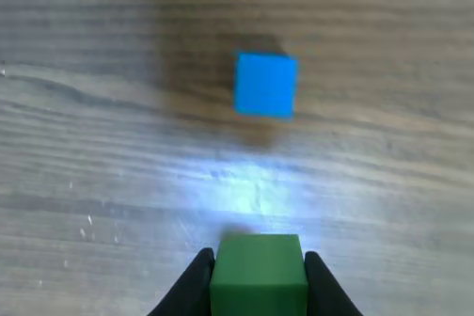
Q: A robot must reject the incorrect claim about distance to the camera. Which does it reject: the green cube @ (259, 287) is nearer or the small blue cube @ (265, 71) is nearer?
A: the small blue cube is nearer
Q: Dragging both straight at the camera, does the green cube @ (259, 287) reach it before the small blue cube @ (265, 71)?
A: yes
